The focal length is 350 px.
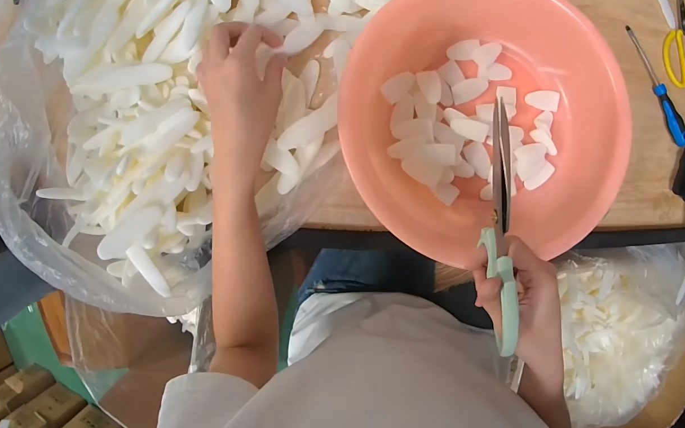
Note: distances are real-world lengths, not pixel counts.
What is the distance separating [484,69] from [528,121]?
8.4 centimetres

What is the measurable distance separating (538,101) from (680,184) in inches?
10.47

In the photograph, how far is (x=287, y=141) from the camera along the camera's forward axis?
0.370 metres

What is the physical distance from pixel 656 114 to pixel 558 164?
0.197m

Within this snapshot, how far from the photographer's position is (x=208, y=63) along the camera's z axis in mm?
271

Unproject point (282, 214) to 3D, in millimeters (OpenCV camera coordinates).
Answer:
(-67, 1, 380)

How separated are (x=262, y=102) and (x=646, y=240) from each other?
539 millimetres

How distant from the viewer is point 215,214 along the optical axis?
307mm

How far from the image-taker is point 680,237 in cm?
33.7

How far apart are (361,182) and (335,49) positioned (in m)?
0.177

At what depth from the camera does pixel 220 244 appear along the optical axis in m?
0.315

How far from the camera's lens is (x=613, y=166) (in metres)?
0.278

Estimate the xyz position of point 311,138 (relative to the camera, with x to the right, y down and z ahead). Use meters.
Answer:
(-0.035, -0.082, 0.375)

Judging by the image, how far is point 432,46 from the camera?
364mm

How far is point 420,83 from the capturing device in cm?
36.5

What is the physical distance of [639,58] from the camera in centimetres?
31.6

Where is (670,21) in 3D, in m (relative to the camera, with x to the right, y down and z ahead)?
(0.496, -0.298, 0.291)

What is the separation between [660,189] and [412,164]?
374mm
